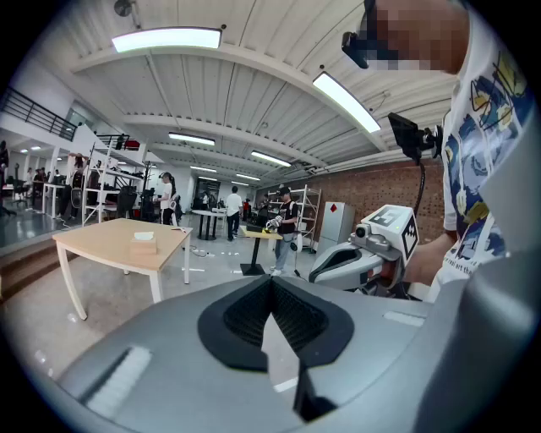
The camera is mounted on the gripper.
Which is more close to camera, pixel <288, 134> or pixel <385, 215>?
pixel <385, 215>
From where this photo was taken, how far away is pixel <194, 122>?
approximately 227 cm
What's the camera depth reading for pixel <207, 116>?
approximately 218 cm
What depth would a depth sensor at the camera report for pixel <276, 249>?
approximately 221 cm
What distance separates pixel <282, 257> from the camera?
approximately 207 cm
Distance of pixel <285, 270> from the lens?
approximately 234 cm
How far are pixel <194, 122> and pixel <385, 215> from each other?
approximately 349 cm
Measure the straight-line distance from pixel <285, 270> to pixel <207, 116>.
approximately 359 cm
